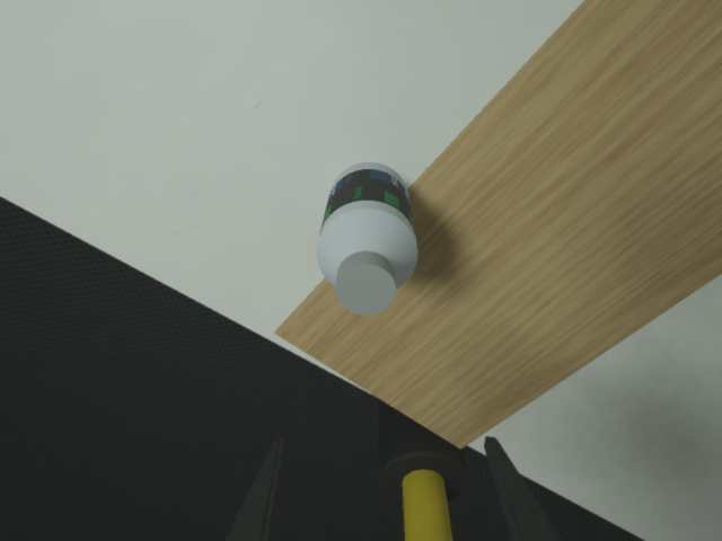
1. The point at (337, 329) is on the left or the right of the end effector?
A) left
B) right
A) left
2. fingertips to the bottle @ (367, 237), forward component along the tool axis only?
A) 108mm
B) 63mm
A) 108mm
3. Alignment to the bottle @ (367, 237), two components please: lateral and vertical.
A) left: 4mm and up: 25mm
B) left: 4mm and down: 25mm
A) left: 4mm and up: 25mm
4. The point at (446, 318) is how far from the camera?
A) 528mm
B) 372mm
B) 372mm
